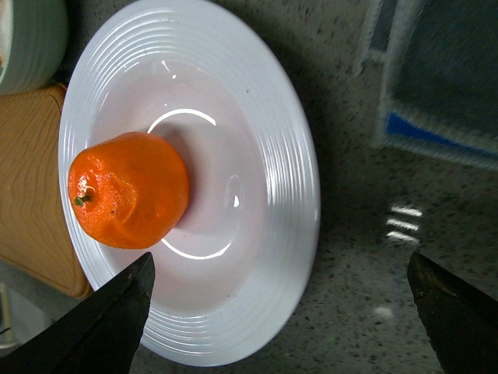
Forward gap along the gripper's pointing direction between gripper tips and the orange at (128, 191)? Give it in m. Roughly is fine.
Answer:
0.07
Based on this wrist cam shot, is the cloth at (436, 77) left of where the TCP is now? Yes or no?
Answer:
No
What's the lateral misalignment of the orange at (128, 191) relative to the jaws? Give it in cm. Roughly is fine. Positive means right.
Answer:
-7
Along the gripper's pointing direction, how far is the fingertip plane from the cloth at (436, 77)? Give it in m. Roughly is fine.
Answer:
0.05
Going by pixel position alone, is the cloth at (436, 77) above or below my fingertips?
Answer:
Above
